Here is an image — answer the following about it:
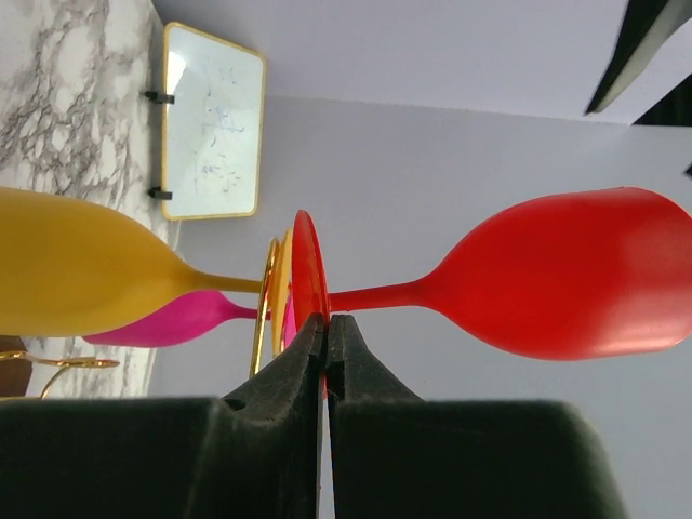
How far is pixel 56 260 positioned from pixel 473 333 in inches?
8.05

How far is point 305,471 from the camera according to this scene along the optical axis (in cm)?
6.2

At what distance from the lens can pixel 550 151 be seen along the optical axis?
35.49 inches

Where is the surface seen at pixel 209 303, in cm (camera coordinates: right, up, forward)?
(-11.5, -3.5, 35.1)

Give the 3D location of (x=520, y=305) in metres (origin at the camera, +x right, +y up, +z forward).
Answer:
(0.070, -0.018, 0.172)

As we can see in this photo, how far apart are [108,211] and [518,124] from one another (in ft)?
2.903

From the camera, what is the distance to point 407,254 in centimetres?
83.7

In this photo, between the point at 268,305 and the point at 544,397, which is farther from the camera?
the point at 544,397

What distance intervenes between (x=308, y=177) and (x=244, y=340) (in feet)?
1.135

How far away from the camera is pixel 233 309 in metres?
0.358

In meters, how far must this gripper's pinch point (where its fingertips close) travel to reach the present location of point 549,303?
0.090

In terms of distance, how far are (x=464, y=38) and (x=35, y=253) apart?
0.716 m

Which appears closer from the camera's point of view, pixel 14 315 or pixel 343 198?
pixel 14 315

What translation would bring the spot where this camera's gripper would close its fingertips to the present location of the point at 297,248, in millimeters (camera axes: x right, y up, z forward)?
(-14, 24, 25)

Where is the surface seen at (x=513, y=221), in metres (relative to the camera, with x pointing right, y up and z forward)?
(0.072, 0.018, 0.184)

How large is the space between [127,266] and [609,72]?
0.276 meters

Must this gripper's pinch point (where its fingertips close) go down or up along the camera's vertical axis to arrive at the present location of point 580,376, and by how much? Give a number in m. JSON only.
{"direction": "down", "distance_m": 0.190}

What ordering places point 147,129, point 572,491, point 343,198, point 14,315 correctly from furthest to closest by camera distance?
point 343,198 > point 147,129 > point 14,315 > point 572,491

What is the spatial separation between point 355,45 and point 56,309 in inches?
27.13

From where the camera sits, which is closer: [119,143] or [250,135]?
[119,143]

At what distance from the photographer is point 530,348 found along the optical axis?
18.3 cm

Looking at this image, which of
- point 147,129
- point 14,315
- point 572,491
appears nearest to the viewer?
point 572,491

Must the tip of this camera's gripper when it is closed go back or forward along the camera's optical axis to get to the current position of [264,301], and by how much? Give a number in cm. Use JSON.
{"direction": "forward", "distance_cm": 6.5}

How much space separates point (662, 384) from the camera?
75.9 centimetres

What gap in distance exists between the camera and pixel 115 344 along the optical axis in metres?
0.356

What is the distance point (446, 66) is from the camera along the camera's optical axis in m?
0.782

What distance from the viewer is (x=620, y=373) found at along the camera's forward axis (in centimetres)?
76.3
